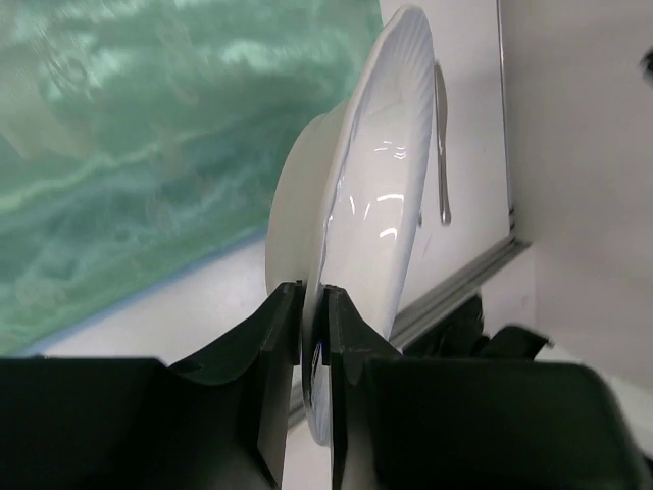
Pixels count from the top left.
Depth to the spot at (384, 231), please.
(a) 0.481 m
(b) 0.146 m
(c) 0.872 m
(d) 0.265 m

d

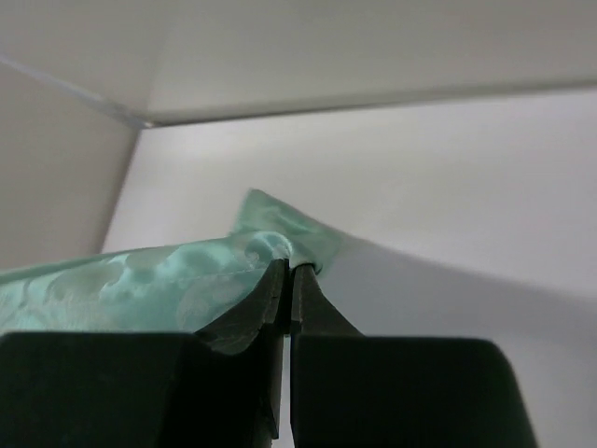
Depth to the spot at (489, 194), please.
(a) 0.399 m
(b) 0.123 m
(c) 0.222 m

a

